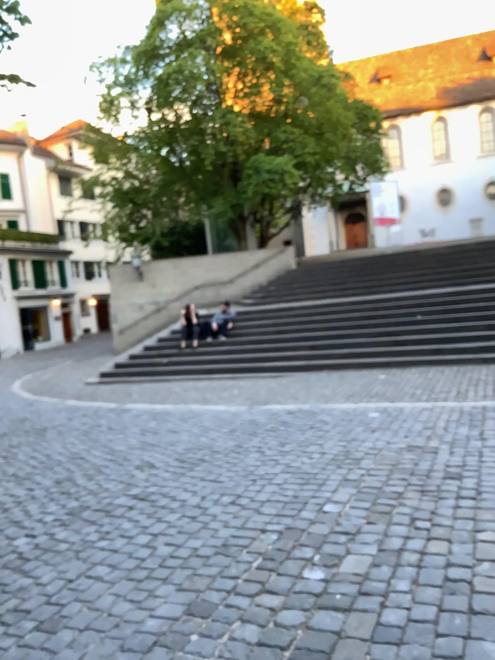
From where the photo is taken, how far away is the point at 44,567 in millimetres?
3250

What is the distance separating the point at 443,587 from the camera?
2.57 m

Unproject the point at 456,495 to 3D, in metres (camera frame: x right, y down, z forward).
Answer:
(1.39, 1.14, 3.69)

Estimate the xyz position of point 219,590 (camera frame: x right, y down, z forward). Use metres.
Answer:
(-0.13, 1.33, 2.76)

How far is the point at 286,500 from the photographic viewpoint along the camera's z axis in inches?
154

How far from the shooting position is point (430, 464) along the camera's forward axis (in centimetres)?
438

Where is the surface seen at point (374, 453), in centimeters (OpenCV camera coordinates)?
(110, 114, 482)

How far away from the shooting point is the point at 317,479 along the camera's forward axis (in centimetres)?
430

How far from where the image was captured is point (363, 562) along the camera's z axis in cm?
289

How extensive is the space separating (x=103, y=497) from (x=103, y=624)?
1.88 m

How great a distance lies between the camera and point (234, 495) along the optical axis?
4.14 m

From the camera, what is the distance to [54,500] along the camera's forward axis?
448 centimetres

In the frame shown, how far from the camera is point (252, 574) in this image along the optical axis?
289 cm

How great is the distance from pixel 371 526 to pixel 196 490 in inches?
60.4
